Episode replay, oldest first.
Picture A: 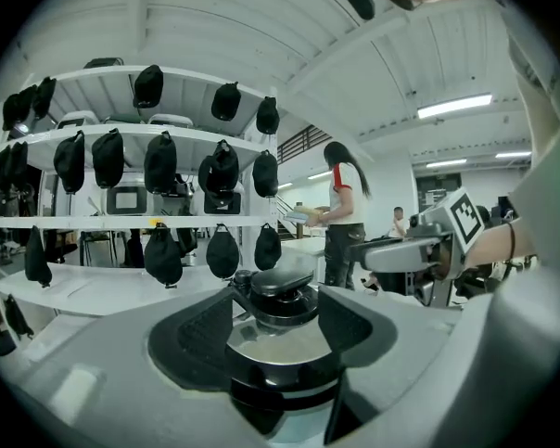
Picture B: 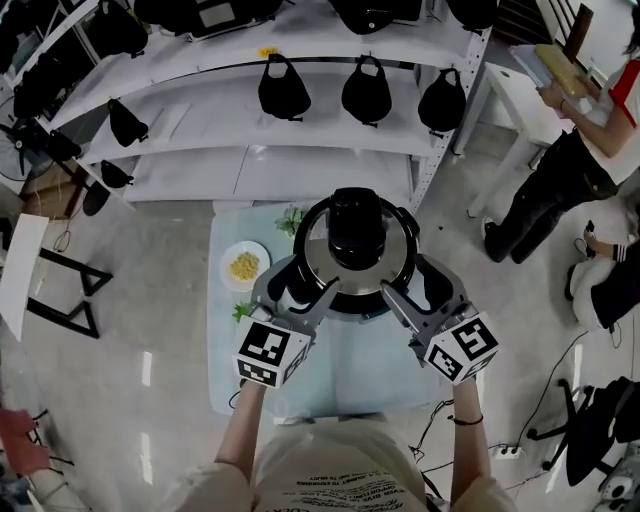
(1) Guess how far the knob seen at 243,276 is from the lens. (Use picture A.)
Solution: 22 cm
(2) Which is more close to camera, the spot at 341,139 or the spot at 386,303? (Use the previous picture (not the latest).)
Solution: The spot at 386,303
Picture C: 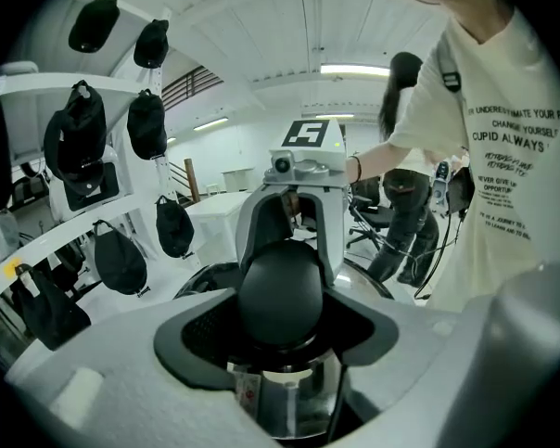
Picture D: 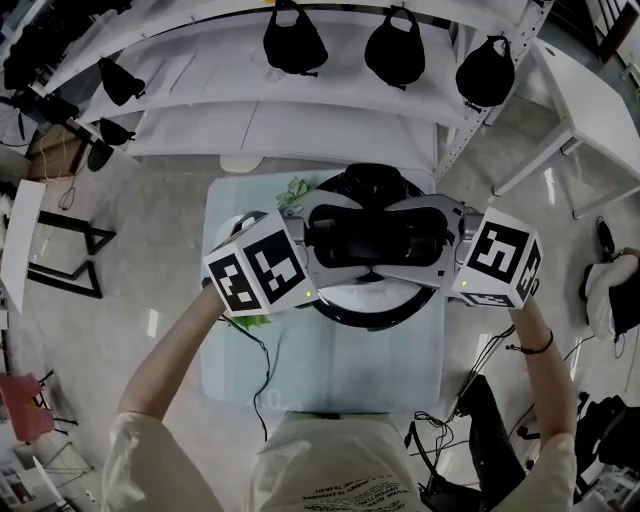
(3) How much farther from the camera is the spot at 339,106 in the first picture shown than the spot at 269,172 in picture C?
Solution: 165 cm
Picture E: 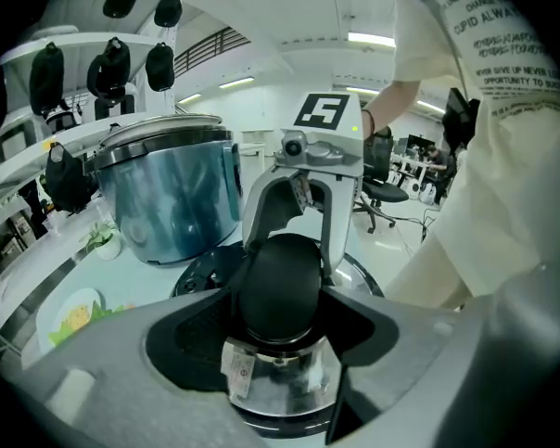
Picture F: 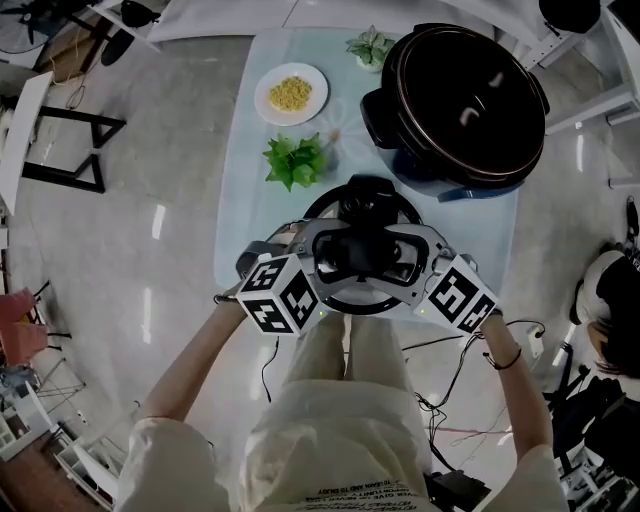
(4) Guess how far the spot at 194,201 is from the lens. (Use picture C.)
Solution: 351 cm
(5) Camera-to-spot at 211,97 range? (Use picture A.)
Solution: 69 cm
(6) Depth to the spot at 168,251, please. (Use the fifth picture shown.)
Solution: 17 cm
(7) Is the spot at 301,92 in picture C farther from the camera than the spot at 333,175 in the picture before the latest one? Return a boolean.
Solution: True
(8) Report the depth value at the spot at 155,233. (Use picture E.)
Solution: 15 cm
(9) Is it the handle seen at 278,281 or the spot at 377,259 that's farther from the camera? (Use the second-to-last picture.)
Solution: The spot at 377,259
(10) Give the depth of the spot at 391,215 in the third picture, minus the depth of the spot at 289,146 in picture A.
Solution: -318 cm
